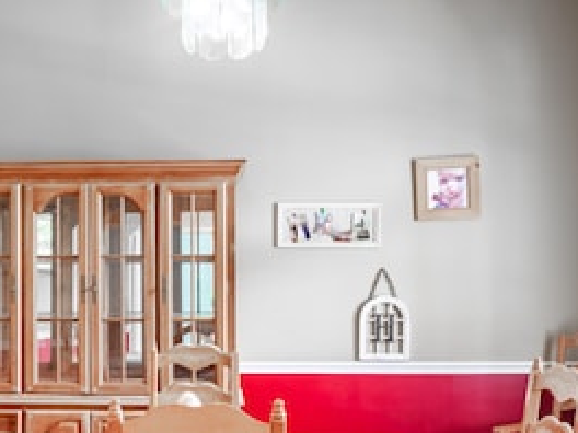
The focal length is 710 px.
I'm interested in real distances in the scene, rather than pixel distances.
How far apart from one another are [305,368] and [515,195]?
1470mm

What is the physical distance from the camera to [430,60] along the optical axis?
413 centimetres

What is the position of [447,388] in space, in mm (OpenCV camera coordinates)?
(842, 943, 3970)

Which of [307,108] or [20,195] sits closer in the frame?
[20,195]

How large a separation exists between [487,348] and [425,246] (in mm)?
651

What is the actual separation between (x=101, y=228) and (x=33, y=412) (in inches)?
38.5

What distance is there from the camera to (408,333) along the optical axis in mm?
3959

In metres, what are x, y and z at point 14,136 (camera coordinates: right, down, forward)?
(-1.53, -0.45, 3.82)

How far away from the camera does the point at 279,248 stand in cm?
393

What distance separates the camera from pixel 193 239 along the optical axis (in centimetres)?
352

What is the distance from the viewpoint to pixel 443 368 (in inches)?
156

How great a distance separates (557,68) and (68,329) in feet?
9.66

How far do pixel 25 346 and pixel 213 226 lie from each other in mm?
1120

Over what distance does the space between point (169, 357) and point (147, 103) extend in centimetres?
154

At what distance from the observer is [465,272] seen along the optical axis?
4059mm

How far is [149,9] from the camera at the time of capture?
3.95 meters

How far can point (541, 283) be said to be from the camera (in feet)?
13.5

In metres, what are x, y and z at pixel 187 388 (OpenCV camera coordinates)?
(-0.42, 0.70, 2.82)

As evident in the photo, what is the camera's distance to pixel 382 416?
12.8ft

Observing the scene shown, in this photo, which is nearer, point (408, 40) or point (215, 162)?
point (215, 162)
